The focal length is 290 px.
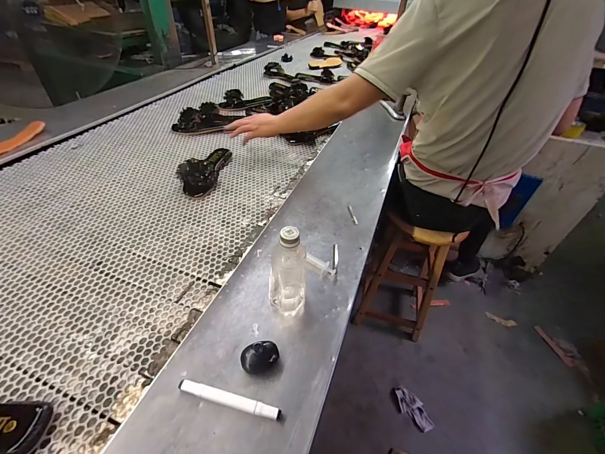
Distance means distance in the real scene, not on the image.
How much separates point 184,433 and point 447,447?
104.4cm

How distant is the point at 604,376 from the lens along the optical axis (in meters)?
1.089

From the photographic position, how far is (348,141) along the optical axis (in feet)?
3.399

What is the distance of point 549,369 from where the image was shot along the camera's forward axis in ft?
3.924

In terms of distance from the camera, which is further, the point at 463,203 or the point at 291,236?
the point at 463,203

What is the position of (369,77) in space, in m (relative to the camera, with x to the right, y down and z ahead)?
(0.161, -0.359, 0.684)

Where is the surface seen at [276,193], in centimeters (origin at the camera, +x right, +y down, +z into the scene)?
(-7.7, -9.8, 84.0)

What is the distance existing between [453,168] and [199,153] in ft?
2.675

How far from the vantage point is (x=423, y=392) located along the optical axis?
1151 millimetres

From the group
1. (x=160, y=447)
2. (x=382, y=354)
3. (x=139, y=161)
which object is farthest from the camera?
(x=382, y=354)

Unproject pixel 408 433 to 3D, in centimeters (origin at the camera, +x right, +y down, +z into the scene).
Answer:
(38.3, 74.5, 103.2)

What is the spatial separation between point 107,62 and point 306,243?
165.2 centimetres

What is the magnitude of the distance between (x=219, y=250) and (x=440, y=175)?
2.107 ft

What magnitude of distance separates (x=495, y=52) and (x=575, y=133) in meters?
0.877

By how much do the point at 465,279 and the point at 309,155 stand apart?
1.080m

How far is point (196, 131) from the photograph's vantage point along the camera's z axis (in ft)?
3.631

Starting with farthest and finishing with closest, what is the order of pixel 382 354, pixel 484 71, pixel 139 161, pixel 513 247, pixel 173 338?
pixel 513 247
pixel 382 354
pixel 139 161
pixel 484 71
pixel 173 338

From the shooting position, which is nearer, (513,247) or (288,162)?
(288,162)

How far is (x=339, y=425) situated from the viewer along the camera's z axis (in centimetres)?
100.3

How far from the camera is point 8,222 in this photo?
2.306ft

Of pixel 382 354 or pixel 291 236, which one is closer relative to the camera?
pixel 291 236

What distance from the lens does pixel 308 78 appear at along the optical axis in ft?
5.442

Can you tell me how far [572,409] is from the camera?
106.3 cm
